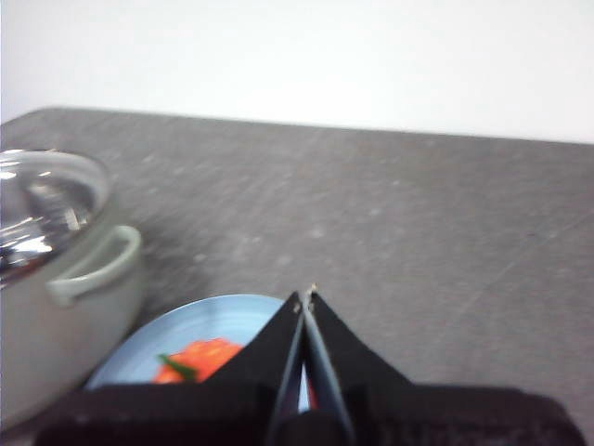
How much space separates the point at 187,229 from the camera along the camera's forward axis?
1.769 feet

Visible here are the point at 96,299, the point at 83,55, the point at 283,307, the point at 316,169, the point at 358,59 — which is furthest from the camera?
the point at 83,55

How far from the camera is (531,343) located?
369 mm

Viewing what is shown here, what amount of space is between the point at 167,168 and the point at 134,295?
1.159ft

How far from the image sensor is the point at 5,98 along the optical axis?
1007 mm

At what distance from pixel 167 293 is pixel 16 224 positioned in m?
0.165

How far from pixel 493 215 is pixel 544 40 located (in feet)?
0.979

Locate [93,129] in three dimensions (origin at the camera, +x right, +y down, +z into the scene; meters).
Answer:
(-0.419, -0.183, 0.835)

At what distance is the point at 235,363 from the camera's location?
3.36 inches

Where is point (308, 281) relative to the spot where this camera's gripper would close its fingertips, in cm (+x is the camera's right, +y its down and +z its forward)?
(0.5, 3.8, 31.6)

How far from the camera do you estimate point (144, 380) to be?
0.354 m

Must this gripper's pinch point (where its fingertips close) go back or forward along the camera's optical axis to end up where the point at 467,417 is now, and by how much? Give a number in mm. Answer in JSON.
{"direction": "back", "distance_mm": 81}

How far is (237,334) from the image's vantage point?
0.391 meters

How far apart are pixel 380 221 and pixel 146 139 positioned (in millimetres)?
489

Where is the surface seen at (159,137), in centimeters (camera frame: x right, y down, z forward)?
(-27.2, -15.9, 78.6)

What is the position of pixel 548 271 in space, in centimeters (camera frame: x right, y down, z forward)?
(25.4, 5.2, 43.9)

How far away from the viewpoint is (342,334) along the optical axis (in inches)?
3.88

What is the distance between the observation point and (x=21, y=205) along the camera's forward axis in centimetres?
42.2

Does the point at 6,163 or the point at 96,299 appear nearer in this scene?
the point at 96,299

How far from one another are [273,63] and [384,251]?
0.453 m

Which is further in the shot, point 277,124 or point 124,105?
point 124,105

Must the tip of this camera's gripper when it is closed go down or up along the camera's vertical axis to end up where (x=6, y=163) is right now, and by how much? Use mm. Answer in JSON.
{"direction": "up", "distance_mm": 82}

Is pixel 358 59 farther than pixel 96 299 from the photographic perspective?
Yes

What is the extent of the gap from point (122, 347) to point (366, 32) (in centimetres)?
59.1

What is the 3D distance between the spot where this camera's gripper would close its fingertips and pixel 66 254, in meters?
0.232

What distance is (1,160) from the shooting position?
0.405 meters

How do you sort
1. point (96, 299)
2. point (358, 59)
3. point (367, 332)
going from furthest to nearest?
point (358, 59), point (367, 332), point (96, 299)
